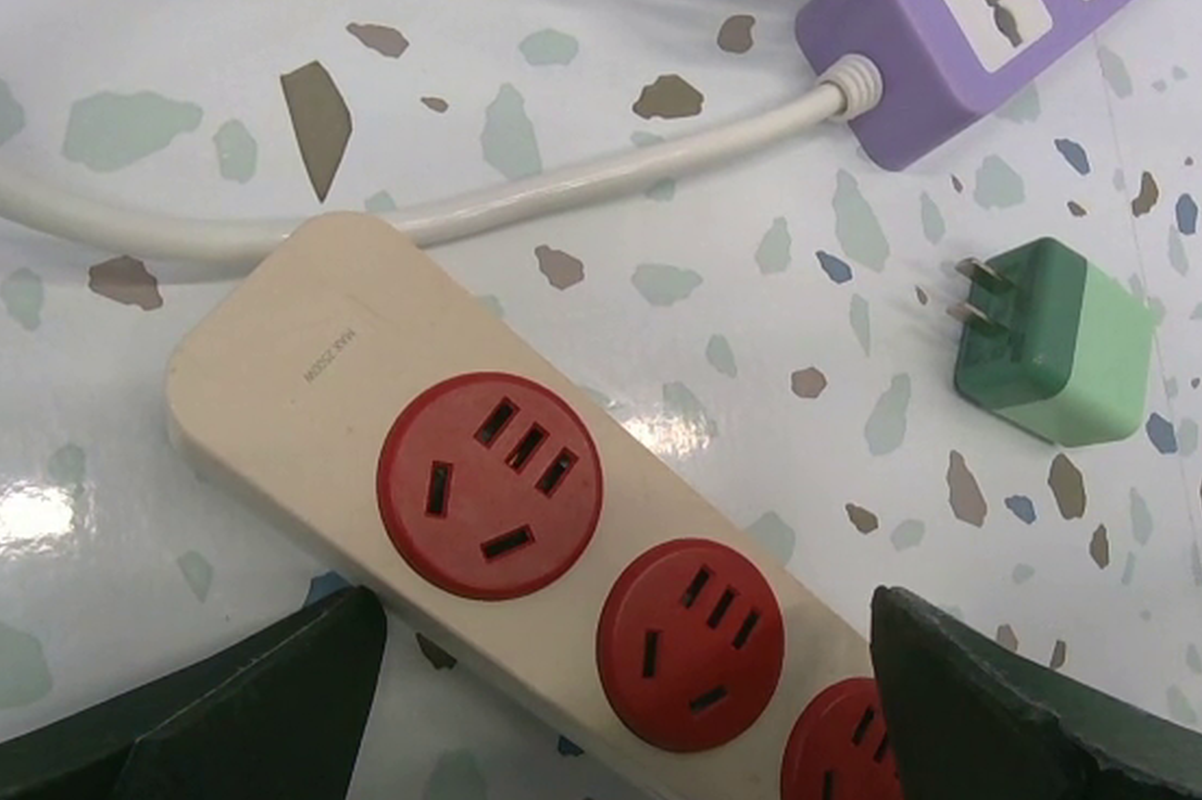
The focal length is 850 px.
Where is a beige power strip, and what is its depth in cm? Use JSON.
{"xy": [292, 383], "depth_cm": 12.4}
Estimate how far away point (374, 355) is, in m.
0.130
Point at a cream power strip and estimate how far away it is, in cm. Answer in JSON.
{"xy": [355, 394], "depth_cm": 12.8}
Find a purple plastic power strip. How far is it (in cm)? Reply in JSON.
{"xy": [885, 11], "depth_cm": 19.5}
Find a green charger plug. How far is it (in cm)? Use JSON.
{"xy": [1059, 340], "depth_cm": 20.7}
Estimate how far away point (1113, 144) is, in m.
0.272
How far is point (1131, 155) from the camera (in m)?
0.275
